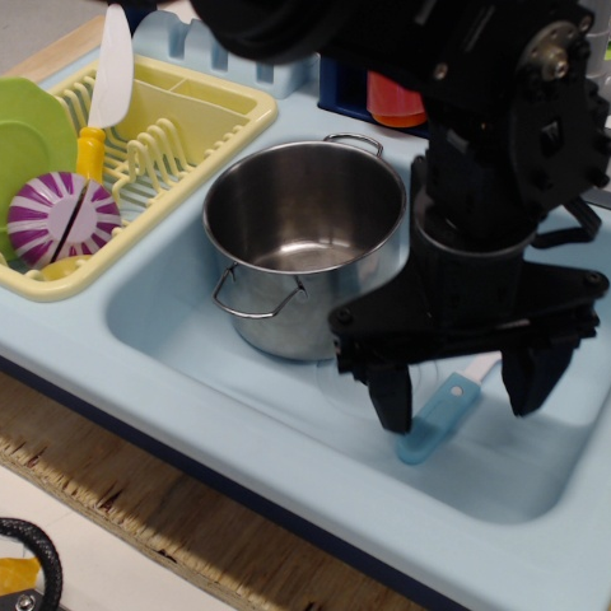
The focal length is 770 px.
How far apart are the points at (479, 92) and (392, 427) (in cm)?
16.4
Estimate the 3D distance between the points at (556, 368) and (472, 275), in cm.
6.8
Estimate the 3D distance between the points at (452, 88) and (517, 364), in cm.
16.8
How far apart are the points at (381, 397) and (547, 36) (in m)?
0.152
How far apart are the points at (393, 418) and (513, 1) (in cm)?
17.8
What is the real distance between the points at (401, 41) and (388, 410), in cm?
16.8
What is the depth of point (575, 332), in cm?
28.8
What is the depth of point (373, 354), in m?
0.289
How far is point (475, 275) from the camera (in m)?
0.257
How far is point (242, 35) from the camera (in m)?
0.148
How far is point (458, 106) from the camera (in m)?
0.230
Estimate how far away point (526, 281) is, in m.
0.287
